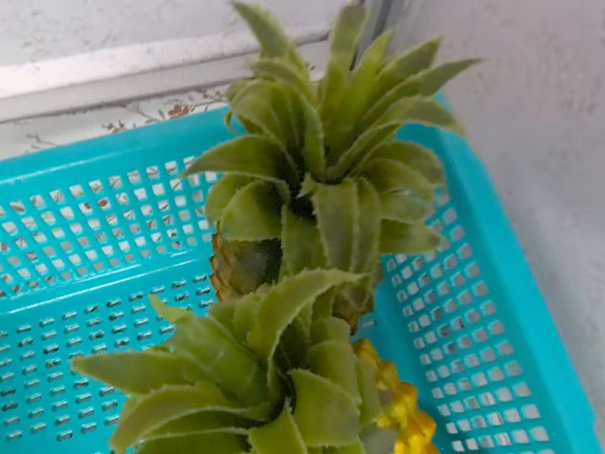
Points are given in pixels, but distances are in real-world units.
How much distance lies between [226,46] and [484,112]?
0.730 feet

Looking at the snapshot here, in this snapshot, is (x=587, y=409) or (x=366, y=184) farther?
(x=587, y=409)

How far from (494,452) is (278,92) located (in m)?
0.225

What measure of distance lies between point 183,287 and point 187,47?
0.664ft

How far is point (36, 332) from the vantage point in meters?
0.319

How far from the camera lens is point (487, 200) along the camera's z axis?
0.273 metres

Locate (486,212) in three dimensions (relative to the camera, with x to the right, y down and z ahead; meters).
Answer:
(0.097, -0.005, 0.270)

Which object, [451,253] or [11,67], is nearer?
[451,253]

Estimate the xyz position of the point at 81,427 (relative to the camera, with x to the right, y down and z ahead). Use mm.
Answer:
(-143, 121, 298)

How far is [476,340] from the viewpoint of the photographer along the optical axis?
0.918ft

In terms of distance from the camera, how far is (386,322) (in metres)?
0.345

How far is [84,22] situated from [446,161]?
292mm

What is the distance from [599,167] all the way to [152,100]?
316 millimetres

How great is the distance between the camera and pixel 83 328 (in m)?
0.324

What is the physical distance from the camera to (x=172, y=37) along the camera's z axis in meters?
0.425

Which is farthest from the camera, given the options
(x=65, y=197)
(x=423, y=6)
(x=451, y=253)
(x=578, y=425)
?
(x=423, y=6)

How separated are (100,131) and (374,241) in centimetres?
29.5

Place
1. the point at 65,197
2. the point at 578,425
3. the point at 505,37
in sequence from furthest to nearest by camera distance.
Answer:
1. the point at 505,37
2. the point at 65,197
3. the point at 578,425

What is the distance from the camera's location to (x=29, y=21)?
373mm

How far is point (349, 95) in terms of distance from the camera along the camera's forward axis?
6.95 inches

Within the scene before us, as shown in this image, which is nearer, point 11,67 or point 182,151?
point 182,151

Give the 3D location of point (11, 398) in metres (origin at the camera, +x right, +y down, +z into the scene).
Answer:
(-0.190, 0.104, 0.300)

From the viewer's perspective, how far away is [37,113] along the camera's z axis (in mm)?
400
